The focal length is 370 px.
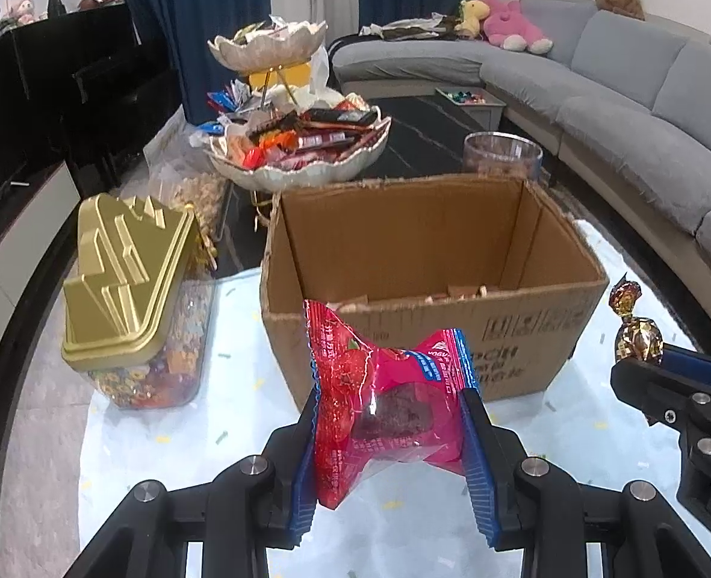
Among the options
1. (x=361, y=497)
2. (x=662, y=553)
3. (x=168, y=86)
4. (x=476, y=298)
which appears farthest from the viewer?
(x=168, y=86)

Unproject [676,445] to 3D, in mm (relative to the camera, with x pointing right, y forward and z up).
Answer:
(318, 240, -156)

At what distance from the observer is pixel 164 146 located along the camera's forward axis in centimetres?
47.1

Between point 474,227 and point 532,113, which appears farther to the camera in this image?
point 532,113

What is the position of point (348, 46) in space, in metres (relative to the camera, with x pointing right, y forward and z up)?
(-0.073, 1.725, 1.331)

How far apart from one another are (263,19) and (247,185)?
2.164m

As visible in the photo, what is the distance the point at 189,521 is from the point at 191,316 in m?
0.330

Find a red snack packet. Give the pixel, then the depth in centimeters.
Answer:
(389, 406), 9.5 centimeters

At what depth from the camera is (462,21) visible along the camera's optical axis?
1.892 metres

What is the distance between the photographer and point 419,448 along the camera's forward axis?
9.8cm

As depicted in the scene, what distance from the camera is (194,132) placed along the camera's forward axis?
57.9 centimetres

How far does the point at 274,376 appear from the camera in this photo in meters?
0.356

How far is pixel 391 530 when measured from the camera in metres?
0.243

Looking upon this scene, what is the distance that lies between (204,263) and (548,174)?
1.472 metres

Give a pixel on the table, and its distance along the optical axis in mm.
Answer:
(157, 472), 285 mm

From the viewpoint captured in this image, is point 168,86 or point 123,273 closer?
point 123,273

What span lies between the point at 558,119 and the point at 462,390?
4.558 ft

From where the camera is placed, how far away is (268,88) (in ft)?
2.763

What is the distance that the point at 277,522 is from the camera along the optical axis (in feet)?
0.213
